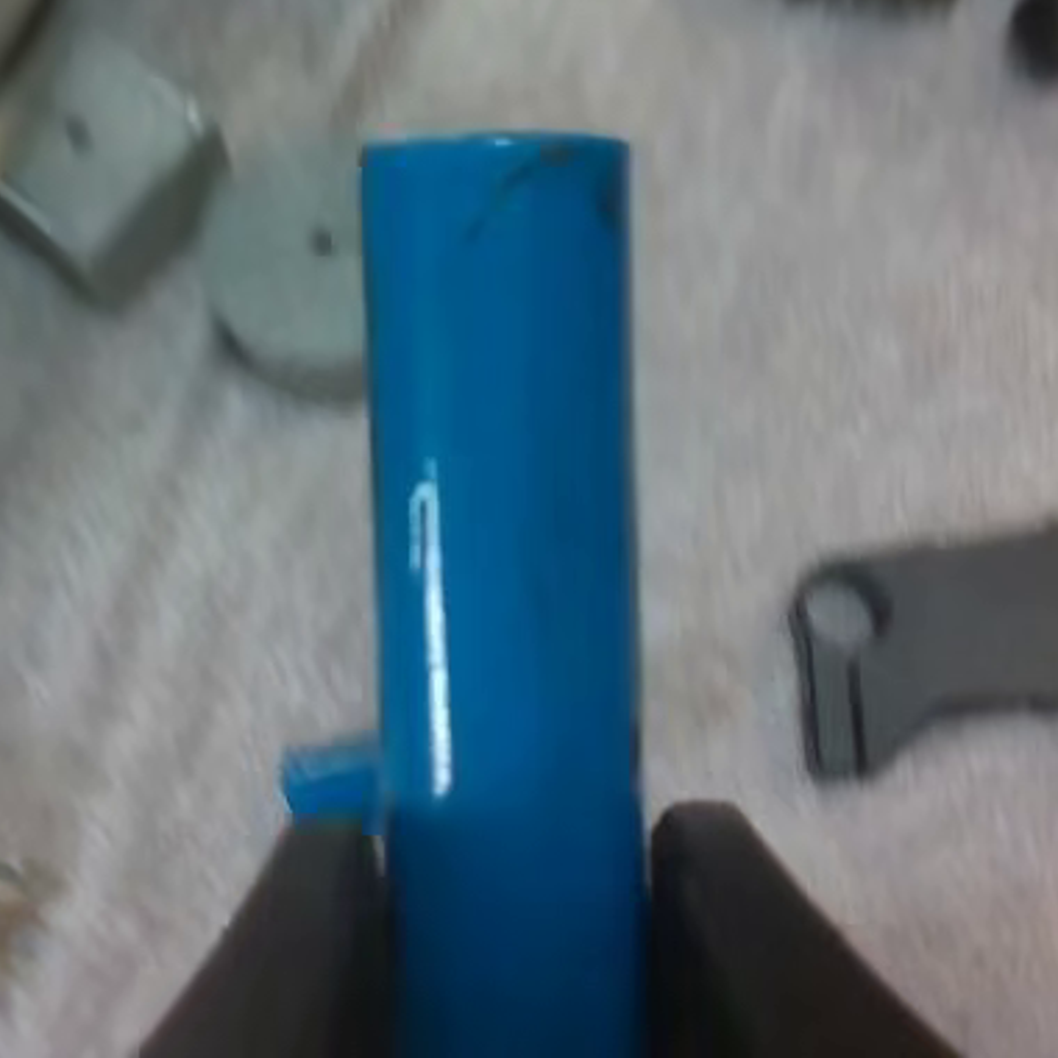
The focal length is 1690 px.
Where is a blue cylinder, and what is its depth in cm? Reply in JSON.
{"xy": [496, 235], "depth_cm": 9.1}
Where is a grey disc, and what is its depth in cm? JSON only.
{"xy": [285, 221], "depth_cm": 33.7}
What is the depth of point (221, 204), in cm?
34.0
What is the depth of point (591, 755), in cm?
9.4
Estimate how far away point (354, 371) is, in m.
0.334
